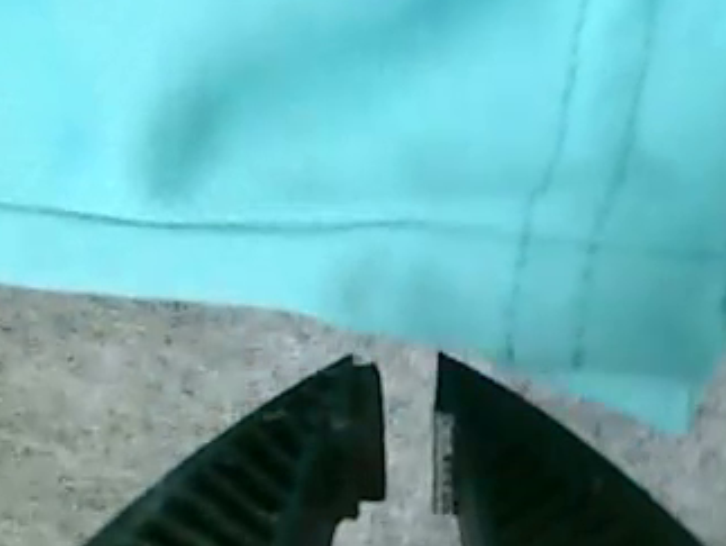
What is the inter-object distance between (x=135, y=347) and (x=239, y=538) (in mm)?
63

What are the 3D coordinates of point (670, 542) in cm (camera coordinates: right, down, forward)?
(2.9, 2.6, 9.6)

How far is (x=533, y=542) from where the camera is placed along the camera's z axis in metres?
0.099

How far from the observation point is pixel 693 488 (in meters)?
0.160

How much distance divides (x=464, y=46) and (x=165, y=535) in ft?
0.215

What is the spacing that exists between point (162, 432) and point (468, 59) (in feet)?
0.262

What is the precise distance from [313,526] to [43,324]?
67mm

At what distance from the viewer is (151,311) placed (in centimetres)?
15.4

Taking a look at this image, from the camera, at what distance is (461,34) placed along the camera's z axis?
0.123 m

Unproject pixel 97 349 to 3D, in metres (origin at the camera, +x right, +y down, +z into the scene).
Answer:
(-0.040, 0.012, 0.159)

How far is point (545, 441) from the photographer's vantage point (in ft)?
0.380

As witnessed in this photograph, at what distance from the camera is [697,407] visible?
15.2cm

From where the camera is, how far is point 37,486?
0.569 feet

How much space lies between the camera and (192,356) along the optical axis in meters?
0.158

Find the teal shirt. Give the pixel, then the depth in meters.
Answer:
(304, 19), 0.125 meters
